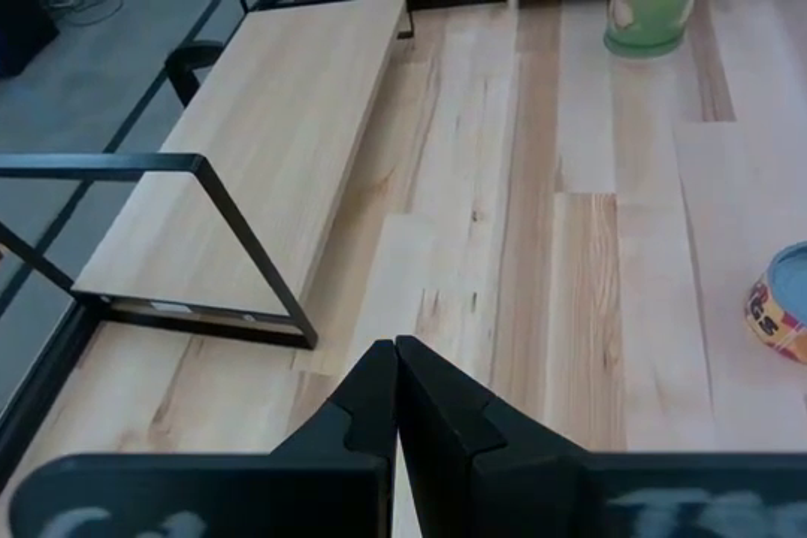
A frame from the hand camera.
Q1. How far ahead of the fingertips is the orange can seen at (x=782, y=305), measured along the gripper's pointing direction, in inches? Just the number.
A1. 5.7

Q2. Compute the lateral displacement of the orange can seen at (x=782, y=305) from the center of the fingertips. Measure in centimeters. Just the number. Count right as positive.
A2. +22.7

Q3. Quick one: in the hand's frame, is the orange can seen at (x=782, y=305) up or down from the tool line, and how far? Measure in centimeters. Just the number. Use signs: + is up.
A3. -5.0

